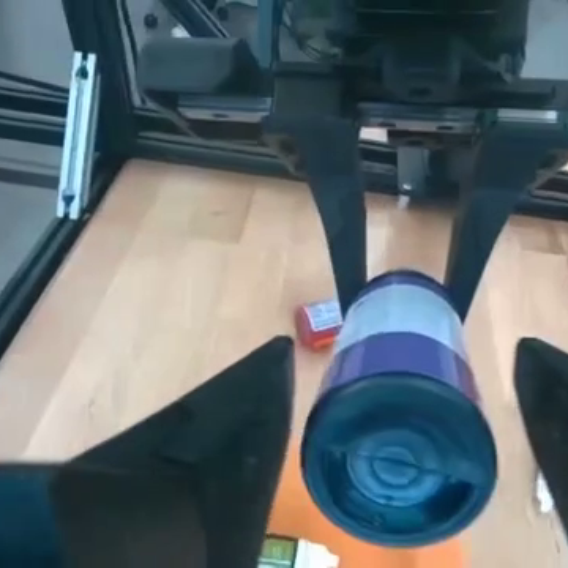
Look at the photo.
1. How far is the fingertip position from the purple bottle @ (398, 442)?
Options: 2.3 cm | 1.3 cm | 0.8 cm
2.3 cm
